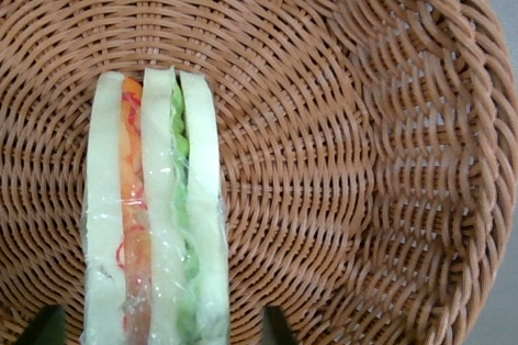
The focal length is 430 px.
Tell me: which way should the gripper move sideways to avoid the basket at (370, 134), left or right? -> left
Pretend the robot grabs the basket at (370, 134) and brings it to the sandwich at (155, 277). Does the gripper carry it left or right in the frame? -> left
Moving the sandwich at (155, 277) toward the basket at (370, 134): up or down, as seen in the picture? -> up
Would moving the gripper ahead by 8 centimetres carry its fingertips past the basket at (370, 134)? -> yes
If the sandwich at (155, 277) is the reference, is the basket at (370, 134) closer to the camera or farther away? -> farther
